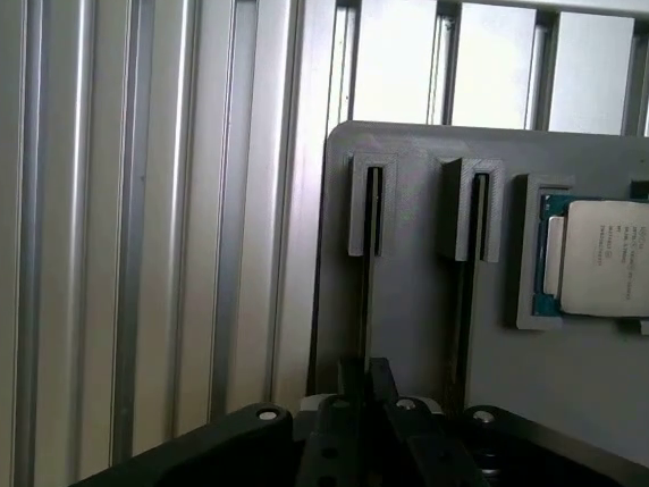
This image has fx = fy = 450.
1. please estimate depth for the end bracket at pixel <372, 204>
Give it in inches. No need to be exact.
6 in
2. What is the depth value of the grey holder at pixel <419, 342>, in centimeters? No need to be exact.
17 cm
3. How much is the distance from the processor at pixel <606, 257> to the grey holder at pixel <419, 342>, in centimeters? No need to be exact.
7 cm
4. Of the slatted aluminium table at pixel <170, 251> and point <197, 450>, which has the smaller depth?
point <197, 450>
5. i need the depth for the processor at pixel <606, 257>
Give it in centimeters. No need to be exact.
16 cm
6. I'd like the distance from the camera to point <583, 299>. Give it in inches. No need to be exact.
6 in
